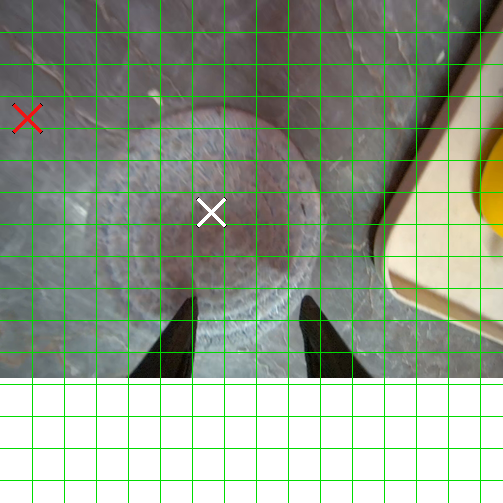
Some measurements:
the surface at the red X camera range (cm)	7.3
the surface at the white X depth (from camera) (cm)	9.8
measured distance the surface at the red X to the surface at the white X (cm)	7.3
